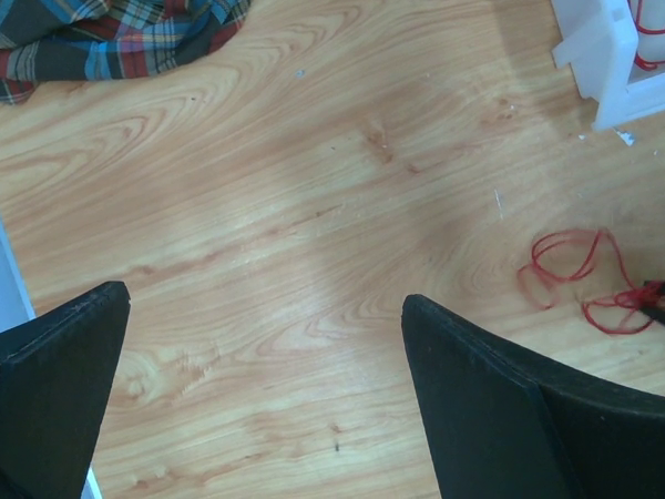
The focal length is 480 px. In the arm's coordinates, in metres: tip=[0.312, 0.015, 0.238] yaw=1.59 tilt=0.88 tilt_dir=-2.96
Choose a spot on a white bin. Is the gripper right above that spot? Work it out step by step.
White bin: at (601, 62)
Where the gripper would land: (324, 260)
Gap right in the picture ≈ 0.166 m
Gap up in the picture ≈ 0.124 m
Picture right, in the arm's axes = (cos(yaw), sin(yaw)) = (cos(1.59), sin(1.59)) = (-0.019, 1.000)
Picture up, in the arm's axes = (-sin(yaw), cos(yaw)) = (-1.000, -0.019)
Move = gap right × picture right + gap up × picture up = 0.166 × (-0.019, 1.000) + 0.124 × (-1.000, -0.019) = (-0.127, 0.164) m
Target = tip + move = (0.312, 0.015) + (-0.127, 0.164) = (0.185, 0.179) m
Distance to move = √((-0.127)² + 0.164²) = 0.207 m
Lined up (within 0.02 m)? 0.207 ≥ 0.02, so no
